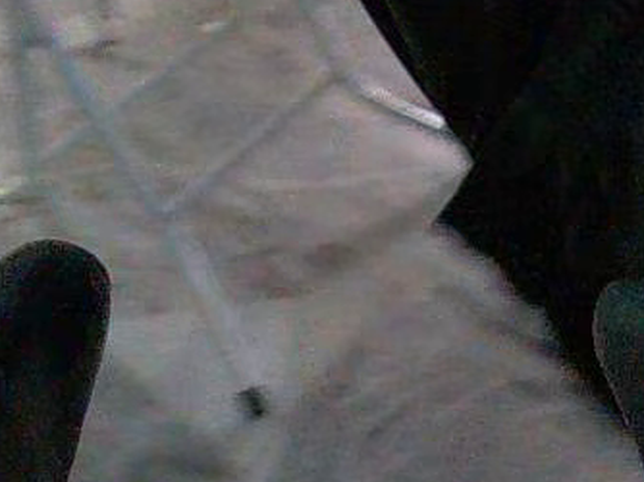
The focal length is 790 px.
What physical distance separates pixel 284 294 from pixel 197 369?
14.2 centimetres

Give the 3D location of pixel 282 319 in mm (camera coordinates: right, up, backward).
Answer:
(-48, -95, -944)

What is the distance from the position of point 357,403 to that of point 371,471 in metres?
0.079

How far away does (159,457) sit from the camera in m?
0.850

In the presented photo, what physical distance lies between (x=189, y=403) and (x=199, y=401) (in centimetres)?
1.2

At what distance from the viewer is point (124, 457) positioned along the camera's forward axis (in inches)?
33.69

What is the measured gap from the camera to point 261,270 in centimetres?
99.5

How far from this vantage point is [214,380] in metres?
0.901

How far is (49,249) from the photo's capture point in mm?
92

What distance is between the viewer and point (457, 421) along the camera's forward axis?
0.835 metres

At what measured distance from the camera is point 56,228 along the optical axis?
109.9 centimetres

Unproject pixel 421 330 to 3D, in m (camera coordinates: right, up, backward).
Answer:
(0.115, -0.105, -0.909)

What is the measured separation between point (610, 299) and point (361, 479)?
2.464ft

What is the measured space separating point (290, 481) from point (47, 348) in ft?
2.550

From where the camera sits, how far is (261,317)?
95.0cm

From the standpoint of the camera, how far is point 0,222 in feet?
3.685

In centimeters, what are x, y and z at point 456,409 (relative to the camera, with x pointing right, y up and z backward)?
(14.5, -18.3, -84.3)
